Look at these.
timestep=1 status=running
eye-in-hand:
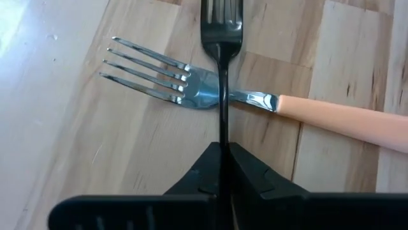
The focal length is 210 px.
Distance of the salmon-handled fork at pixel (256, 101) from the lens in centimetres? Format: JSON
{"estimate_cm": 11.5}

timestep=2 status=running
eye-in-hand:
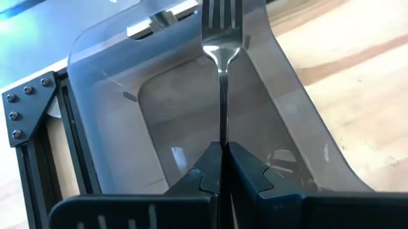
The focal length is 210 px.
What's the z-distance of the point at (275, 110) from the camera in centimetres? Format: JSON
{"estimate_cm": 19.4}

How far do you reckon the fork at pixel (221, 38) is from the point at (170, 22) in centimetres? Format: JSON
{"estimate_cm": 11.1}

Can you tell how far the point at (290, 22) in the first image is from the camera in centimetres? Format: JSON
{"estimate_cm": 12.9}

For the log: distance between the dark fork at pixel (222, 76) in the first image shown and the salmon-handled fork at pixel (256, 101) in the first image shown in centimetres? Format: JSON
{"estimate_cm": 2.3}

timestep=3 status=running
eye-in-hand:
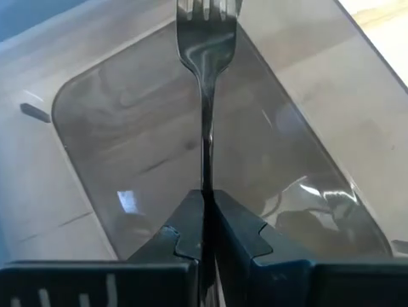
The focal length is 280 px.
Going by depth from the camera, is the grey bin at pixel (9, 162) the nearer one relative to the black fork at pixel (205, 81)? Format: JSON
{"estimate": false}

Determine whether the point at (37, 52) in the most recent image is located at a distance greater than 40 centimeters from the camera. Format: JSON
{"estimate": false}

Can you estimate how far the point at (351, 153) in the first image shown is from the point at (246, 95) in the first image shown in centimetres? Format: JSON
{"estimate_cm": 6.7}

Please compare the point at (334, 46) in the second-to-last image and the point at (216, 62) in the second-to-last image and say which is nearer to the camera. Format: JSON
{"estimate": "point at (216, 62) in the second-to-last image"}

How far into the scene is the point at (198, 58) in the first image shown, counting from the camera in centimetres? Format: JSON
{"estimate_cm": 12.4}

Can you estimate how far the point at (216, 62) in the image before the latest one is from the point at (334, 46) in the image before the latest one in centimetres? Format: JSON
{"estimate_cm": 14.7}

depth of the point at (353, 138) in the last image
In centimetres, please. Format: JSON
{"estimate_cm": 15.0}

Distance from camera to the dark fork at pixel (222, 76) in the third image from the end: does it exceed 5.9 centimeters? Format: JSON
{"estimate": true}

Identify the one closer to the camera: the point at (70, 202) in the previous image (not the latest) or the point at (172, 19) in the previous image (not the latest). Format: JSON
{"estimate": "point at (70, 202) in the previous image (not the latest)"}

